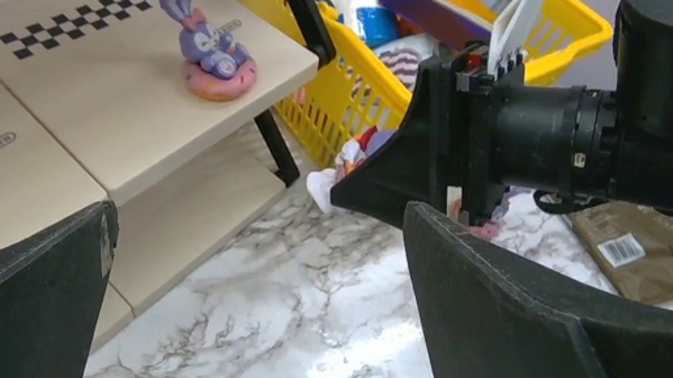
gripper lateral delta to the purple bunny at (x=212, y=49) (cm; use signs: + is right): -5
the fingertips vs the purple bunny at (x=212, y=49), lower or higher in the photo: lower
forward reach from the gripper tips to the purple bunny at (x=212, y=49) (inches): 10
